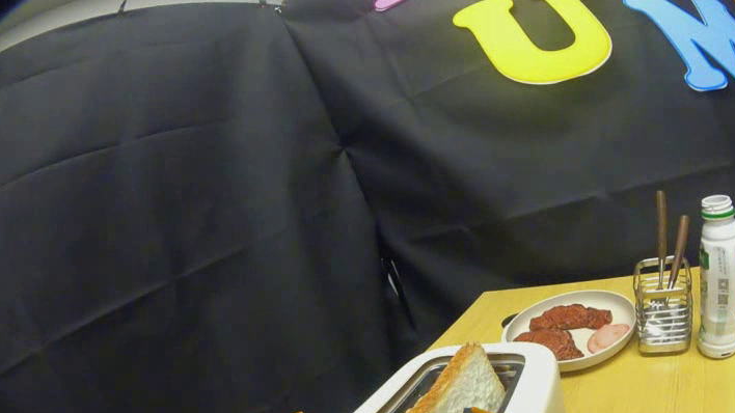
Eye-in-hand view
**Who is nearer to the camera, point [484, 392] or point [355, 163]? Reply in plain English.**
Should be point [484, 392].

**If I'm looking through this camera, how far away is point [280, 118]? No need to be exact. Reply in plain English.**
It's about 89 cm away.

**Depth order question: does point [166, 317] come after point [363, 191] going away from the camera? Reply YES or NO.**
NO

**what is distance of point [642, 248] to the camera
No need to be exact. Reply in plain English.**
Its depth is about 51 cm.

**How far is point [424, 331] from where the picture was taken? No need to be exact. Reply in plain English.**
It's roughly 93 cm from the lens.

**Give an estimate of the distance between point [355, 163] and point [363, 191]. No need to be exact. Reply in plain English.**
About 10 cm, straight-line.

